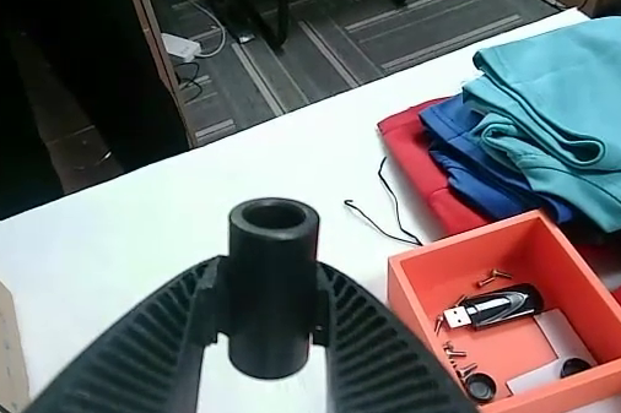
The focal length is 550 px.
The black sleeve measures 2.0 cm across.
From where the picture was taken, the black sleeve is about 12.0 cm away.
The actual length of the black sleeve is close to 4.4 cm.
